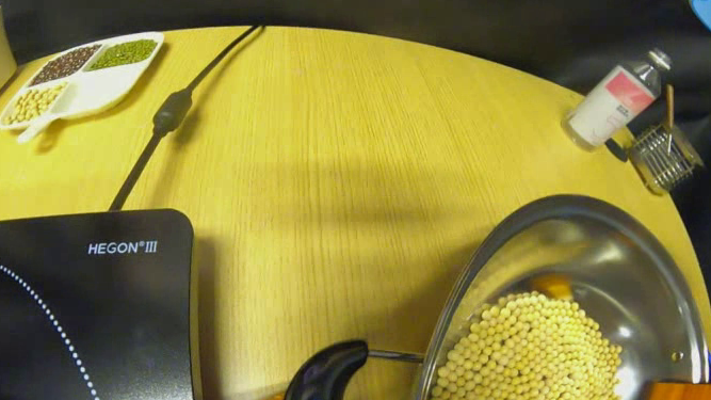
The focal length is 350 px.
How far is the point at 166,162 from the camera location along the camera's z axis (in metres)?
0.21

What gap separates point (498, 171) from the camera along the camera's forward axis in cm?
28.1

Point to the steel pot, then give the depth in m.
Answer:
(607, 299), 0.194 m

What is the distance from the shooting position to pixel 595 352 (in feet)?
0.59

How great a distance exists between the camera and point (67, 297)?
98 millimetres

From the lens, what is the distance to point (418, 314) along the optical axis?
0.19 meters

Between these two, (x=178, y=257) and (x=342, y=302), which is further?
(x=342, y=302)

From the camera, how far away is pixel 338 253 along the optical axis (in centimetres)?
19.8

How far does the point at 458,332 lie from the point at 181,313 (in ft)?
0.51

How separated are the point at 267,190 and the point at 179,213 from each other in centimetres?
8.0

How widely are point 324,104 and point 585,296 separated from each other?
0.864 feet

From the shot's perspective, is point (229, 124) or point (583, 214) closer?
point (583, 214)

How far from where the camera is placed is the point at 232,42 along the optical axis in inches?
11.54

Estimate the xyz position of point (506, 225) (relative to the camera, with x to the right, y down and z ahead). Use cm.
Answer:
(6.6, 1.0, 13.9)

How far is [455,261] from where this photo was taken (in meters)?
0.21

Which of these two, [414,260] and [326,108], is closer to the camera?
[414,260]

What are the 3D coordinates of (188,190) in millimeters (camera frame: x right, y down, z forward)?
(-105, -11, 198)

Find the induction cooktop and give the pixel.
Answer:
(36, 341)

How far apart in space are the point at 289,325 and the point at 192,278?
64 mm
